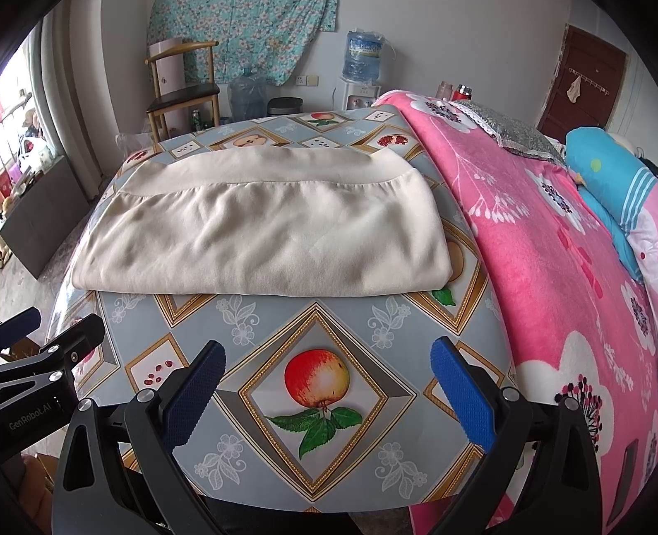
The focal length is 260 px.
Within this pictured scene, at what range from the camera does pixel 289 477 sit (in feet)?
0.497

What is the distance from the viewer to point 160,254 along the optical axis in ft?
0.809

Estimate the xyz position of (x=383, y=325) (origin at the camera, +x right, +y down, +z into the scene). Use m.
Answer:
(0.054, 0.057, 0.244)

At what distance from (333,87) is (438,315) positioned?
196.4 centimetres

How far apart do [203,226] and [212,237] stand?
0.100 ft

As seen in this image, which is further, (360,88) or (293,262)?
(360,88)

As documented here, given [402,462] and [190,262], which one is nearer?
[402,462]

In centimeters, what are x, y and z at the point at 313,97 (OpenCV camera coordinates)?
(-11.4, -130.5, 164.4)

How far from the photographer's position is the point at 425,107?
0.595 meters

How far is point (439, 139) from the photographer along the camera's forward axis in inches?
18.97

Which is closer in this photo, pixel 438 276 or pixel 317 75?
pixel 438 276

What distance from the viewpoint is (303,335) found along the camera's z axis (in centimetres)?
23.2

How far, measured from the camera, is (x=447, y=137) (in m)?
0.484

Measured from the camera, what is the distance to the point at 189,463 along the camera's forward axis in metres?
0.144

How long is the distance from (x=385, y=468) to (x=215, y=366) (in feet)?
0.559

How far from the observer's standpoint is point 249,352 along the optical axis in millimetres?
215

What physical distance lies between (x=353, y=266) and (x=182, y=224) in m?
0.214

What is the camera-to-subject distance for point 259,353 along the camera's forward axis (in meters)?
0.216

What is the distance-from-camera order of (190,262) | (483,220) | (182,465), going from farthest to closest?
(483,220) → (190,262) → (182,465)

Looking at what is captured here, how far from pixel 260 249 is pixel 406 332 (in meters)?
0.169

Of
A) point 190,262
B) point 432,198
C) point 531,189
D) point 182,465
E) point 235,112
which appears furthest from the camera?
point 235,112

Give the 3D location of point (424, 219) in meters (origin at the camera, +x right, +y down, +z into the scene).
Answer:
(0.116, -0.058, 0.291)

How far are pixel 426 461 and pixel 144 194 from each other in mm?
495
